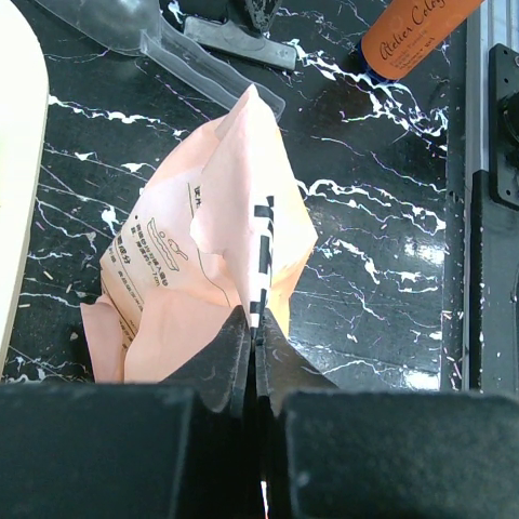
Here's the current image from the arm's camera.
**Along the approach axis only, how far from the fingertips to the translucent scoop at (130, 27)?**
roughly 10 inches

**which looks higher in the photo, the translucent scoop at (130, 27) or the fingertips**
the translucent scoop at (130, 27)

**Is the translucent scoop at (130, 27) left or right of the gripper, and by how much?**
left: 4 inches

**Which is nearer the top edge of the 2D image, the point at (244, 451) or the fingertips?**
the fingertips

